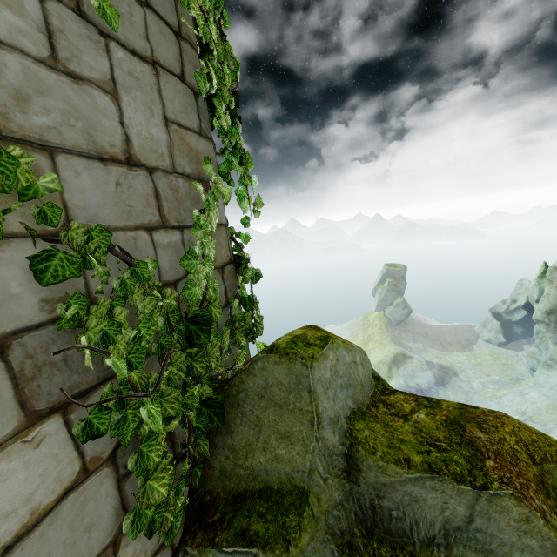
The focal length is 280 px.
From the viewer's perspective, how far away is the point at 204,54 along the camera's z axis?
2.41 meters

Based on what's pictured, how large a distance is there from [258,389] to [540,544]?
1415mm

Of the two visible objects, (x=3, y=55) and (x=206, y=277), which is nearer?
(x=3, y=55)

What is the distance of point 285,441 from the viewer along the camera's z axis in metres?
1.54

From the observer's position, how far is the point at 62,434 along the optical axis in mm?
1172

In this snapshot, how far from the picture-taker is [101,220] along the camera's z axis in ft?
4.57

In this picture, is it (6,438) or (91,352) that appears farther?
(91,352)

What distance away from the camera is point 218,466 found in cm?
175

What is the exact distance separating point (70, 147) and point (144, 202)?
44 cm

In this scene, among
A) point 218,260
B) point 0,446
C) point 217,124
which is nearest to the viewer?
point 0,446

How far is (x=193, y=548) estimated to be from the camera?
145 centimetres

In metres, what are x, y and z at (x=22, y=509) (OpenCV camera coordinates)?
(-0.94, 0.85, 1.02)

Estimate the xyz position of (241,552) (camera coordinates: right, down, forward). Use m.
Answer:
(-0.17, 1.29, 1.31)

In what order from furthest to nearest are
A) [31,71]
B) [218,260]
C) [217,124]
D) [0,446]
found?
[217,124] > [218,260] > [31,71] > [0,446]

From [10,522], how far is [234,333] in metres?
1.48

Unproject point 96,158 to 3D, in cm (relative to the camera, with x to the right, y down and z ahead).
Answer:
(-91, -60, 139)

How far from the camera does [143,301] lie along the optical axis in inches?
59.2

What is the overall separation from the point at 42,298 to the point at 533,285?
80.8 m

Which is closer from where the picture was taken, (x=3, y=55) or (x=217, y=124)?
(x=3, y=55)

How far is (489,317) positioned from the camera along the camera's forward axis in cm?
7275

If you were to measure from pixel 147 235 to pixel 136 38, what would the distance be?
1193 millimetres

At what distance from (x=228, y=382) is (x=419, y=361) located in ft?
241

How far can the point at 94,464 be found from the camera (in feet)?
4.19
